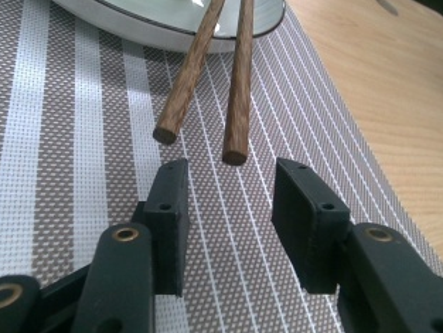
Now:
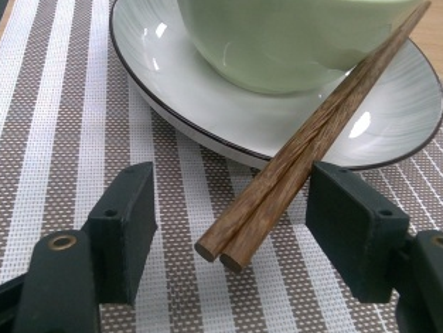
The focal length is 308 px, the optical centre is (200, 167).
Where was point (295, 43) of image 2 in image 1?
out of view
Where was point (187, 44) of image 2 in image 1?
out of view
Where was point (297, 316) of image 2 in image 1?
[109, 154]
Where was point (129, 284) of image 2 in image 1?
on the gripper
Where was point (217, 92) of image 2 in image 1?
out of view
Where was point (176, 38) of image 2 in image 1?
out of view
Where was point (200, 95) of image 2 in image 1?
out of view
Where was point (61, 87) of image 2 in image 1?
out of view
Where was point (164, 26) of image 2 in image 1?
out of view
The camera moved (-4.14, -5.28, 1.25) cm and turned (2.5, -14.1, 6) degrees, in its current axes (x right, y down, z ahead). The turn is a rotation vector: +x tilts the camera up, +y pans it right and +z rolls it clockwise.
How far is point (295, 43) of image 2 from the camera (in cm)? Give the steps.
Same point in image 1: out of view, so can't triangulate
Depth ~ 12.3 cm
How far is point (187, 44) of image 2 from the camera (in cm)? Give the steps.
Same point in image 1: out of view, so can't triangulate
Depth ~ 18.6 cm
